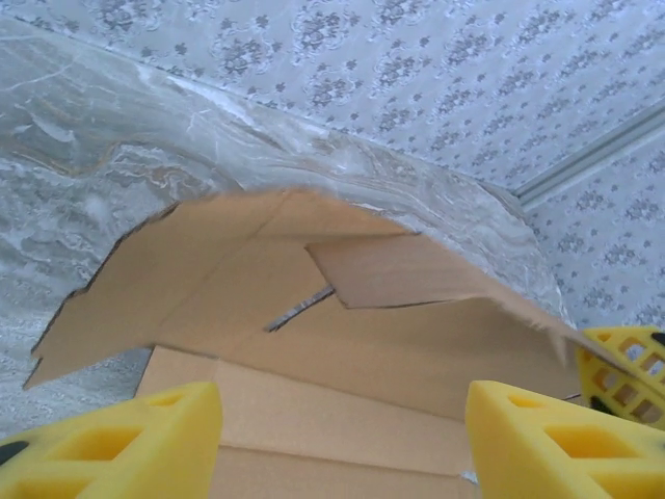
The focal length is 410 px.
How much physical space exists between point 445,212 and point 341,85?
0.243 metres

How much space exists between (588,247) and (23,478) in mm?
886

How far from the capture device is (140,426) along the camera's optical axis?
0.228 ft

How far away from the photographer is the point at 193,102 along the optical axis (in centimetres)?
40.6

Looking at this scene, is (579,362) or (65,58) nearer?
(579,362)

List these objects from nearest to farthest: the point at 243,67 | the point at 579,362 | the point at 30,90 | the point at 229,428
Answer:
the point at 579,362, the point at 229,428, the point at 30,90, the point at 243,67

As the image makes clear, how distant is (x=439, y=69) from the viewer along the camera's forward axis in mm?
506

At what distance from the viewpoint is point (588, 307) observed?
75.9cm

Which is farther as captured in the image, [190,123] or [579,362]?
[190,123]

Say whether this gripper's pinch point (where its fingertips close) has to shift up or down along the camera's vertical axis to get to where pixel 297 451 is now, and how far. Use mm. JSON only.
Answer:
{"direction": "down", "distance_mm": 104}

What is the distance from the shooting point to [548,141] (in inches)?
28.18

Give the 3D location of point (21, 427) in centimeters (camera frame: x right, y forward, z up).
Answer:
(-17.3, 22.1, -9.7)

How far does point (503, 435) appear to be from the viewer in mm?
73

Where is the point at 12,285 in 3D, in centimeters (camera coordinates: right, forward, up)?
(-20.0, 24.8, -2.2)

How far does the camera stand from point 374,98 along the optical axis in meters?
0.529

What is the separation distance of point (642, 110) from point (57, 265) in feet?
2.820

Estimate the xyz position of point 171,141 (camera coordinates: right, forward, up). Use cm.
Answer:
(-15.1, 36.9, 9.8)

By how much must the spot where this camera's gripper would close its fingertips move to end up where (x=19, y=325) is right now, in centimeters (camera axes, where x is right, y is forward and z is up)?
(-19.2, 14.8, -1.0)

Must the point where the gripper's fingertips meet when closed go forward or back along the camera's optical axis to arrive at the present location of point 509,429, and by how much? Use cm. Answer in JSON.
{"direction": "back", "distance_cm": 2.2}

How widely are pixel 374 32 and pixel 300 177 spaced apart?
0.175 meters

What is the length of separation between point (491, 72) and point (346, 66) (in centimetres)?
20.2

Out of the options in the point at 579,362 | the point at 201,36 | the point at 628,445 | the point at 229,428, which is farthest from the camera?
the point at 201,36

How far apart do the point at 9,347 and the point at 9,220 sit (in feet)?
0.276

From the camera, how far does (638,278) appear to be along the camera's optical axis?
2.303 ft

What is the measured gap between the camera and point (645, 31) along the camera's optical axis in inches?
20.74

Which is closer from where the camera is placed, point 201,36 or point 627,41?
point 201,36

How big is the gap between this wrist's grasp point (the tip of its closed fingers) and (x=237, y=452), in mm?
201
